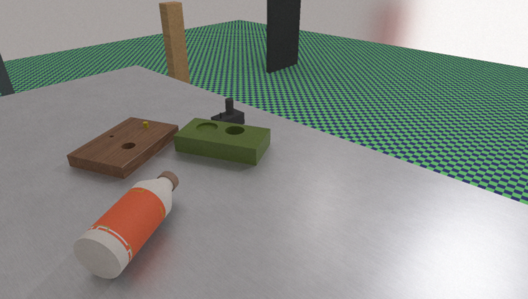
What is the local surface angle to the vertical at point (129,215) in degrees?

62

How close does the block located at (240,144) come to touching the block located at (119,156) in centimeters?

2.7

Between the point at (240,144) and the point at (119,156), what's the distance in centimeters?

20.5

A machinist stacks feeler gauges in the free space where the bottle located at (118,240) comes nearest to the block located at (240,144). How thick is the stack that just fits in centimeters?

12.1

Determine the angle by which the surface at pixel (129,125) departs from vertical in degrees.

90

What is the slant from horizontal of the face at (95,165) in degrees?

89

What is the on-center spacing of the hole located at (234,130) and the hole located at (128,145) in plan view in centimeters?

19.3

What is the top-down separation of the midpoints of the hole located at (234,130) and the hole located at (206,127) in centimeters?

5.6

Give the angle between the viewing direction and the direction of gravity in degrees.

60

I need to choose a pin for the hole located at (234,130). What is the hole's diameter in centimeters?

3.7

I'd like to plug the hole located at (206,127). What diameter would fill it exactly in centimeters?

4.2

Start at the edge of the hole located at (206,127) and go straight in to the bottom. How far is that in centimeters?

0.5

